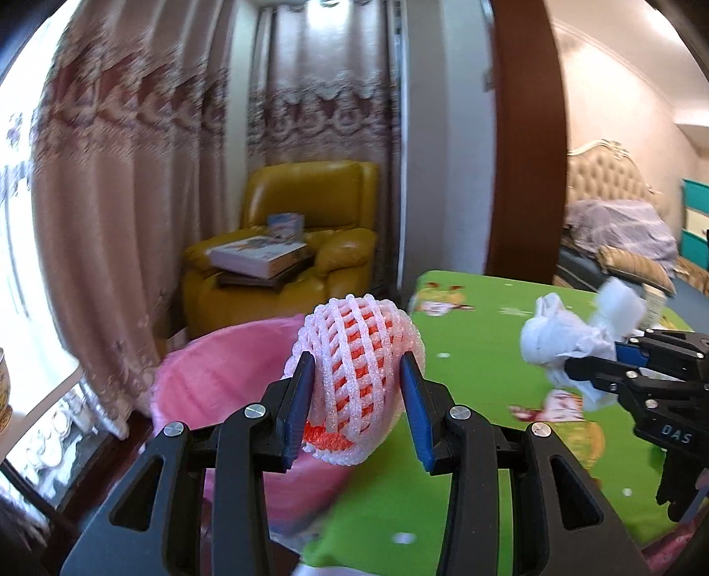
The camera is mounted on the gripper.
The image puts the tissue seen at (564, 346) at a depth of 12.9 centimetres.
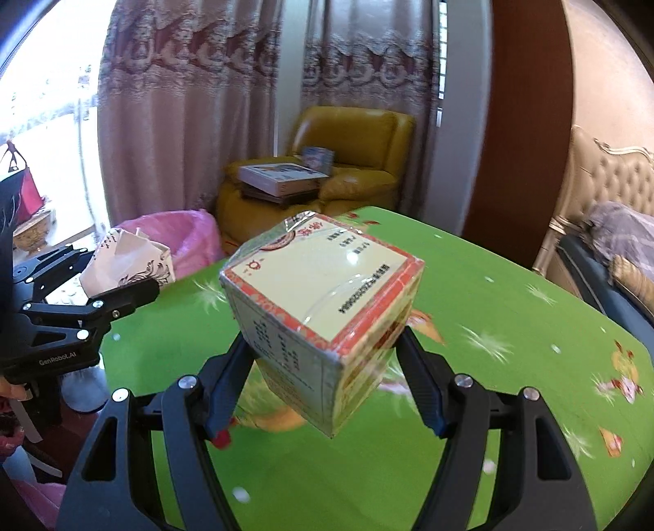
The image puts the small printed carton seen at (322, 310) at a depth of 6.5 centimetres.
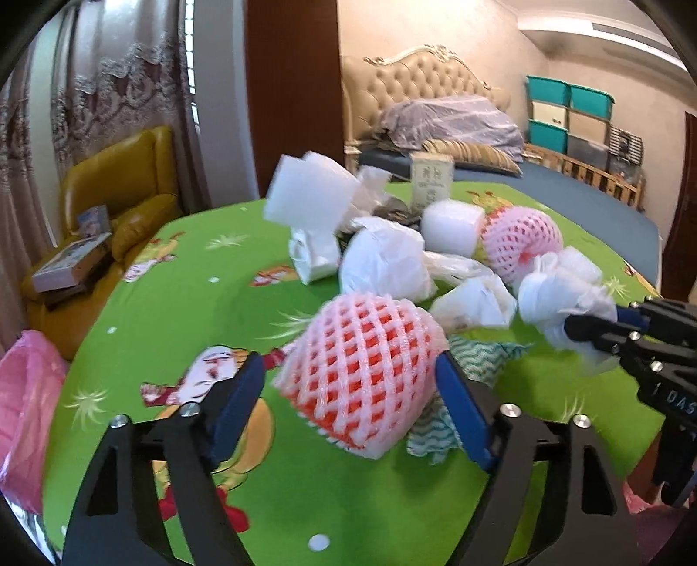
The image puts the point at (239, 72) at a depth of 99.6 centimetres.
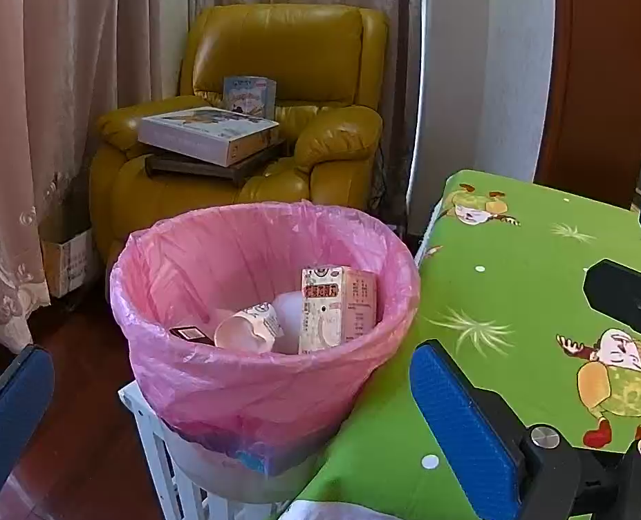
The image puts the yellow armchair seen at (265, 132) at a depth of 126.0 centimetres.
